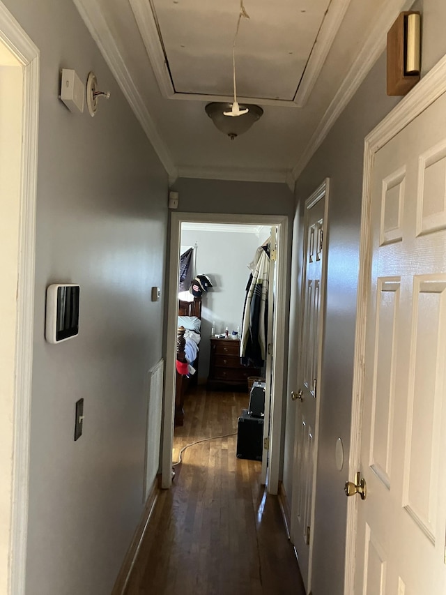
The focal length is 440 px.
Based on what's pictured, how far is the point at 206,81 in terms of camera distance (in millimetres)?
1804

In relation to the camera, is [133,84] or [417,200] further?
[133,84]

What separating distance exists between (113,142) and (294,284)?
173cm

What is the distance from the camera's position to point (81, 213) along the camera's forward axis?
53.1 inches

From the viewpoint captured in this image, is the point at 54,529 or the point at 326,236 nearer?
the point at 54,529

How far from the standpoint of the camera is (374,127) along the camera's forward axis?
143cm

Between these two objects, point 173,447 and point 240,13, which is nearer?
point 240,13

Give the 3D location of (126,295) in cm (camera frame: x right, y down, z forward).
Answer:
(-44, -1, 200)

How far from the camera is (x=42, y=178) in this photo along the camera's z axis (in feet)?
3.46

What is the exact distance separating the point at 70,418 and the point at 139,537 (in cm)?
160

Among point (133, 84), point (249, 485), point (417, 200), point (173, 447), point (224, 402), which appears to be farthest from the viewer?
point (224, 402)

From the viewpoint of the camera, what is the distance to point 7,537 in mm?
975

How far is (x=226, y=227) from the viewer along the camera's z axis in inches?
255

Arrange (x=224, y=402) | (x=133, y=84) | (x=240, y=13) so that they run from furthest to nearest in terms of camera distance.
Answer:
1. (x=224, y=402)
2. (x=133, y=84)
3. (x=240, y=13)

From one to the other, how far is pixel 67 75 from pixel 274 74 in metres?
0.89

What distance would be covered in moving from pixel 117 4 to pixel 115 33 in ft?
0.53

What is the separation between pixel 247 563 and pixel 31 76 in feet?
8.30

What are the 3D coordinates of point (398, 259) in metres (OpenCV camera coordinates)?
(0.47, -0.10, 1.19)

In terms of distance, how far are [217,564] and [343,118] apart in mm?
2379

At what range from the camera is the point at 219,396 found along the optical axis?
6.00 meters

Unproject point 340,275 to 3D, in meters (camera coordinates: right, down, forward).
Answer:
(0.48, -0.09, 1.82)

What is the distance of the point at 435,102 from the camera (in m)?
1.01

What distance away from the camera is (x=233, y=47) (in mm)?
1548
